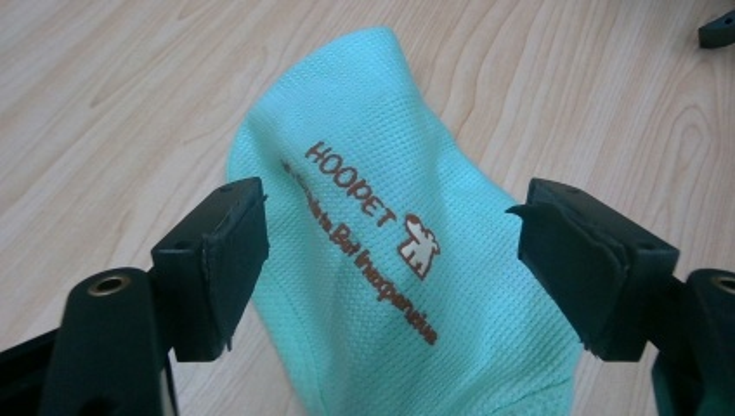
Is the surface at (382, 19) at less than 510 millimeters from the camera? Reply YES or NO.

YES

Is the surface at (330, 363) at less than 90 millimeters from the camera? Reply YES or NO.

NO

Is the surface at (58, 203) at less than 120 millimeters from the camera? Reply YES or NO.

NO

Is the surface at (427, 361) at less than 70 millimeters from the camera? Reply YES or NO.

NO

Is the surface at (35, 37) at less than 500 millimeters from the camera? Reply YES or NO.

YES

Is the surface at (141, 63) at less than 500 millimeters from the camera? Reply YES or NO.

YES

